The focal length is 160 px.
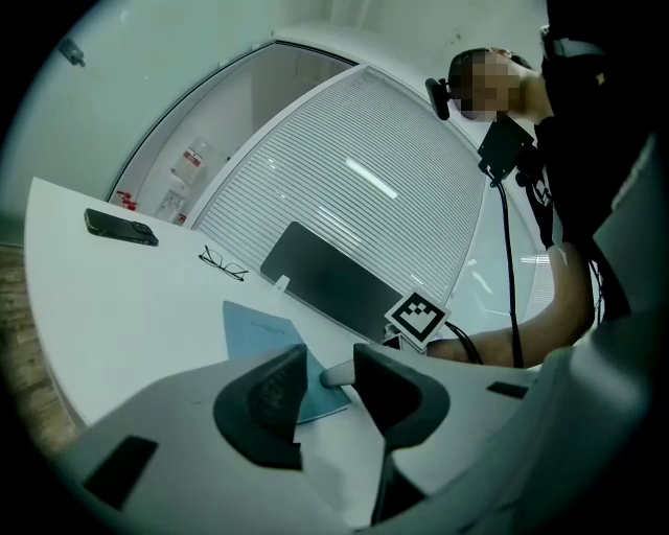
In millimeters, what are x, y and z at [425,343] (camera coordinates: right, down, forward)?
(105, 88, 152)

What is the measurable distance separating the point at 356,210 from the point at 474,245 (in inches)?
29.93

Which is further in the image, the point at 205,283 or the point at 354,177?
the point at 354,177

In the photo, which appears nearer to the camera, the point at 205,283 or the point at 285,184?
the point at 205,283

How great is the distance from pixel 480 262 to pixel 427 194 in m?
0.572

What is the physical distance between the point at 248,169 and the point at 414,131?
98.7 centimetres

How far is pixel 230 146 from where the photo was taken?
1495mm

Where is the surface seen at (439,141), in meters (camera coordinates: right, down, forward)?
(0.710, -0.830, 0.771)

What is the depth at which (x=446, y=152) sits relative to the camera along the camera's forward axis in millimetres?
778

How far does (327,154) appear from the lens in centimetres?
65.8

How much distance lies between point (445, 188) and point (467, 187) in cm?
24.2

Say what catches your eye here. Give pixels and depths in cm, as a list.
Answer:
- dark panel [329,277]: 59.8 cm
- notebook [256,329]: 22.9 cm

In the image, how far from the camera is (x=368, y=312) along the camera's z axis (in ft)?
2.046

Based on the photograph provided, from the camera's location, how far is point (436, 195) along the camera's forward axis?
0.749 m

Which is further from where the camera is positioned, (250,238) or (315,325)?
(250,238)

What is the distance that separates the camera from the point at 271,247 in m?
0.621

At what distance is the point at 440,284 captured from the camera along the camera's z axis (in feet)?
2.449

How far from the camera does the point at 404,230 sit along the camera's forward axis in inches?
28.08
